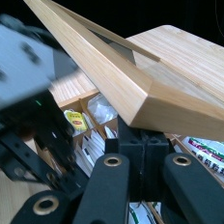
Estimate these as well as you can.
Checking: how far is point x=181, y=13 from the lid @ x=140, y=97? Answer: 1552 mm
Checking: how far is point x=114, y=15 from point x=18, y=69? Answer: 1255 mm
Checking: how far is point x=132, y=205 from point x=45, y=50? Answer: 151 mm
